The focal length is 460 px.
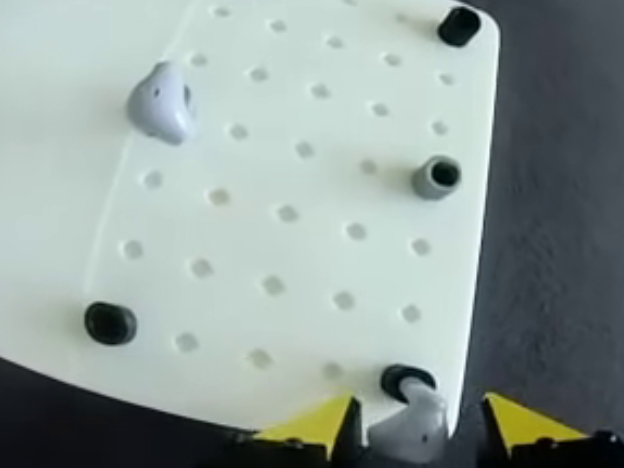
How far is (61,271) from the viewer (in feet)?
0.38

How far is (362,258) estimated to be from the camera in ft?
0.43

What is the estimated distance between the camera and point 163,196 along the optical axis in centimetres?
12.4

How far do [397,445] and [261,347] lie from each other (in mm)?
45

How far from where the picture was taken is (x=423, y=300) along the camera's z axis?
5.13 inches

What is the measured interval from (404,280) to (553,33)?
137 mm

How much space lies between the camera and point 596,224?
0.15 meters

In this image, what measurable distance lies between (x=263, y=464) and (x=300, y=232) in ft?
0.22

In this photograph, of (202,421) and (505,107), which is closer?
(202,421)

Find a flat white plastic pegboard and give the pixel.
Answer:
[31, 165]

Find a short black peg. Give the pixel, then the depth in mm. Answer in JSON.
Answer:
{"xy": [399, 373], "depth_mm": 117}

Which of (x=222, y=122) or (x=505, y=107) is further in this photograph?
(x=505, y=107)

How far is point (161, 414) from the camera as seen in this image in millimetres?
115

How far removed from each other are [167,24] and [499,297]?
0.465ft

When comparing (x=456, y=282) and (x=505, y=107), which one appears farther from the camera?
(x=505, y=107)

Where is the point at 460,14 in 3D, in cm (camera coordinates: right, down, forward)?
(4.8, -7.8, 14.2)

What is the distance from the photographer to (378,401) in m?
0.12

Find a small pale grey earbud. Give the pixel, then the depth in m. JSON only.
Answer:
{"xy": [412, 430], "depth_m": 0.091}

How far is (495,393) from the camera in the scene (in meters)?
0.13

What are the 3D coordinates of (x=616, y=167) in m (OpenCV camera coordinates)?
(0.127, -0.029, 0.161)
